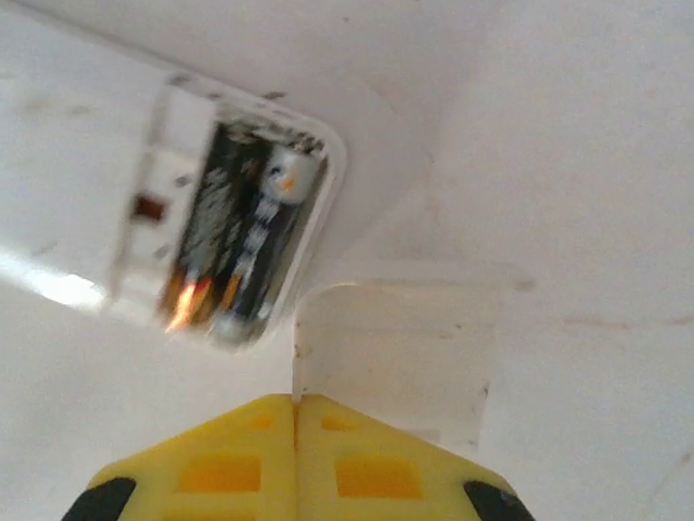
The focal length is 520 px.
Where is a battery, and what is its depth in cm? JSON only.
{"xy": [291, 169], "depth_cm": 10.0}
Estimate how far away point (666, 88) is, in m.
0.10
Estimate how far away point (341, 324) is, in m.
0.11
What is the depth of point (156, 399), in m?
0.13
